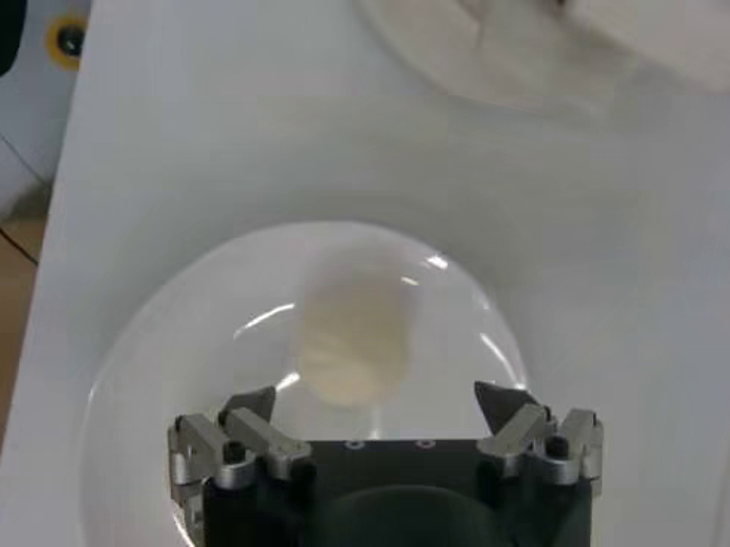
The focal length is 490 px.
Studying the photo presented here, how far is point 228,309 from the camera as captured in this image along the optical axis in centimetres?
32.1

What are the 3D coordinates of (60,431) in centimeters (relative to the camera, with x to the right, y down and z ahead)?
(-19.6, 10.2, 30.6)

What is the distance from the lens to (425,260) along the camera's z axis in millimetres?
346

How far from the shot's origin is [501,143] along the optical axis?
0.387 meters

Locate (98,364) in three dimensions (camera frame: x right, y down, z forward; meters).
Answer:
(-0.173, 0.059, 0.313)

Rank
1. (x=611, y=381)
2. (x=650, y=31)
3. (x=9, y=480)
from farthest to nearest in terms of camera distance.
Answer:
(x=611, y=381) > (x=9, y=480) > (x=650, y=31)

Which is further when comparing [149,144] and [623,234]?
[623,234]

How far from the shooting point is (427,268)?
0.348 metres

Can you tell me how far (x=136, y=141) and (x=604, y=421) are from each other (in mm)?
424

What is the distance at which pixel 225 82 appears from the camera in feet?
1.085

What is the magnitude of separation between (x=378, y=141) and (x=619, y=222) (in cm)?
22.0

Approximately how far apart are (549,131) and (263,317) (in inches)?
10.59

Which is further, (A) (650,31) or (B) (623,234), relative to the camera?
(B) (623,234)

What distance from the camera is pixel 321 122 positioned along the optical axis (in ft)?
1.144

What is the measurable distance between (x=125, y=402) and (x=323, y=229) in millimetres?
165

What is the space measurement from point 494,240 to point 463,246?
0.027 meters

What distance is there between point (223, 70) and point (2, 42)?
1.995 ft

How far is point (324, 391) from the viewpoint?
1.130 ft

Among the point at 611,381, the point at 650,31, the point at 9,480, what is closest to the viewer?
the point at 650,31

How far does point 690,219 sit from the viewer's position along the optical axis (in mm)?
438

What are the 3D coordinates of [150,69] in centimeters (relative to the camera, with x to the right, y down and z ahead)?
(-14.0, -13.4, 31.8)

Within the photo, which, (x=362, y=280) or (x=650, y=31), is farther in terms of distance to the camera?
(x=362, y=280)

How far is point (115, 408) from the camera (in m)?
0.297
